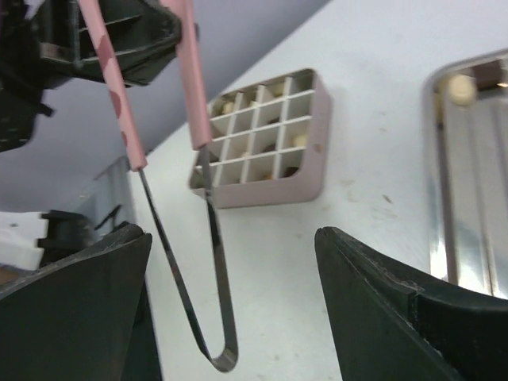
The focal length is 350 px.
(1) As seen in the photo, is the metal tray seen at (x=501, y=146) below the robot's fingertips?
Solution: no
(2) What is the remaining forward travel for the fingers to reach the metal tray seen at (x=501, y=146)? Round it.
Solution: 17cm
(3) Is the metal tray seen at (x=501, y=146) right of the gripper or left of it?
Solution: right
